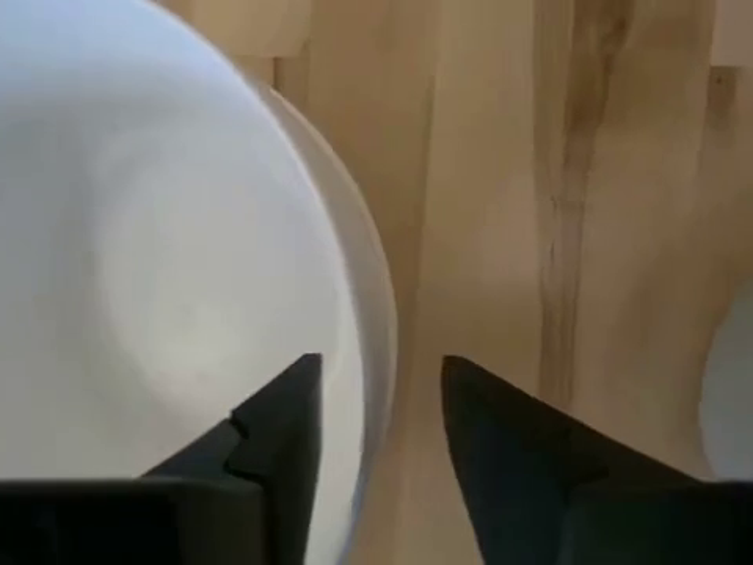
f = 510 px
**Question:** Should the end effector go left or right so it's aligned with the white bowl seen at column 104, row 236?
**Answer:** left

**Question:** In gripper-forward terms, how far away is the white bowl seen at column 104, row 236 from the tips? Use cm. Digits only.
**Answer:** 7

